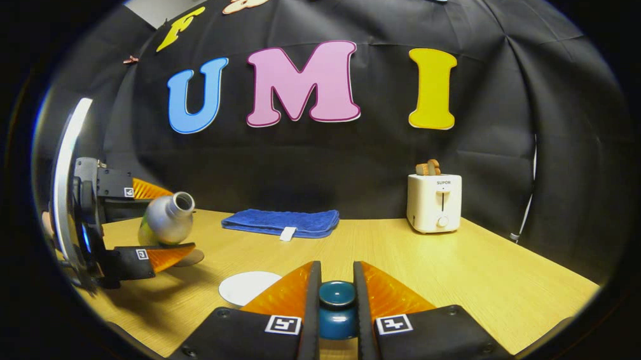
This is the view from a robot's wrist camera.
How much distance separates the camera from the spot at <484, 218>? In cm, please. 50.2 cm
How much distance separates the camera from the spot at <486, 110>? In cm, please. 45.2 cm
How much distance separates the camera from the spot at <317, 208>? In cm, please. 69.5 cm
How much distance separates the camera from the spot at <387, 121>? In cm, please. 57.5 cm
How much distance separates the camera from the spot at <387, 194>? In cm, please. 63.9 cm
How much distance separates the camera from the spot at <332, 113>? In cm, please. 59.6 cm
